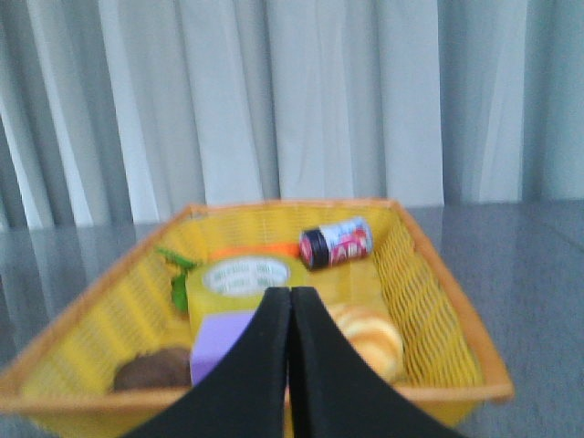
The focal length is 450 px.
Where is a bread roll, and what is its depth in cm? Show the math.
Location: (370, 330)
Edge pixels: (349, 304), (402, 372)
Size in the image = √((402 − 349)² + (372 − 304)²) = 86 px
Real size ≈ 6.7 cm
Depth = focal length × real size / size in the image = 450 × 6.7 / 86 = 35.1 cm
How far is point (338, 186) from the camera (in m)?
0.731
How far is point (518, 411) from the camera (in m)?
0.303
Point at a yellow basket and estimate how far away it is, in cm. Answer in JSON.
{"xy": [57, 383], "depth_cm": 27.9}
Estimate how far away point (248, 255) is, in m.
0.451
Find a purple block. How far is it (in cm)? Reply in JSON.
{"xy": [222, 328], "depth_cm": 29.4}
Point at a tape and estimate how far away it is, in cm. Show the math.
Location: (230, 285)
Edge pixels: (188, 305), (293, 258)
Size in the image = √((293 − 188)² + (305 − 258)²) = 115 px
Real size ≈ 11.0 cm
Depth = focal length × real size / size in the image = 450 × 11.0 / 115 = 43.0 cm
